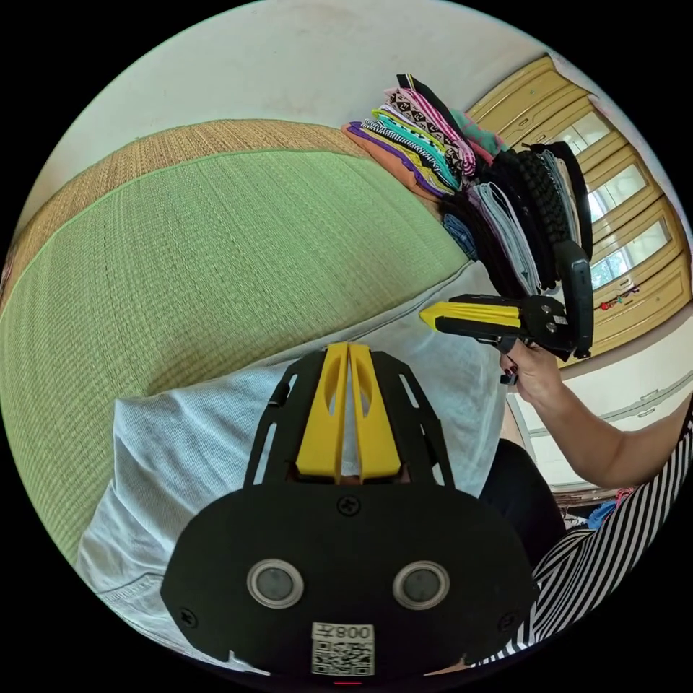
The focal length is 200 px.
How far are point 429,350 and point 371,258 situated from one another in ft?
0.437

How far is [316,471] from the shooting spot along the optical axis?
6.1 cm

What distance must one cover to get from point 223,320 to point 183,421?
8.1 cm

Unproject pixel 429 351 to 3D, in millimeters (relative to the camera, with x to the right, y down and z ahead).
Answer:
(87, -2, 213)

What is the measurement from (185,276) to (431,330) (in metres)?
0.254

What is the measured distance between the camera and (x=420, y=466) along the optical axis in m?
0.061

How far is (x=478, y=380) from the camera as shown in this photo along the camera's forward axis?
0.233 m

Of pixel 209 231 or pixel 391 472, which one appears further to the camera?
pixel 209 231

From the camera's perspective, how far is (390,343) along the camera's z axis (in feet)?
0.645

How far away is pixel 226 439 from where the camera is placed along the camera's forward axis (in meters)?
0.104

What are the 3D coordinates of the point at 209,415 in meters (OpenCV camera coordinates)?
(-0.085, 0.037, 0.103)

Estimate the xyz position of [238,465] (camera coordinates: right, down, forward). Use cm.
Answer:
(-7.0, 7.1, 10.5)

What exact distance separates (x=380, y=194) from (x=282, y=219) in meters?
0.230

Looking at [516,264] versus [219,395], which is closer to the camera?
[219,395]

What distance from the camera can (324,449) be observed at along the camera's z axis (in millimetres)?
67

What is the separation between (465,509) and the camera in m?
0.043

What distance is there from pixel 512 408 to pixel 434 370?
5.226 ft

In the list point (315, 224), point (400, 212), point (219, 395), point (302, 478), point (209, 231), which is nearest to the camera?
point (302, 478)

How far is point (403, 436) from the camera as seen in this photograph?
7.1cm

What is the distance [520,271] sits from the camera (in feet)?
1.213

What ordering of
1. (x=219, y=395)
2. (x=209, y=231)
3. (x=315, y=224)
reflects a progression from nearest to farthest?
(x=219, y=395) → (x=209, y=231) → (x=315, y=224)

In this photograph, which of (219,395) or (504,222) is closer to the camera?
(219,395)

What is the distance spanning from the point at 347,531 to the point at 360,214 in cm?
33.4
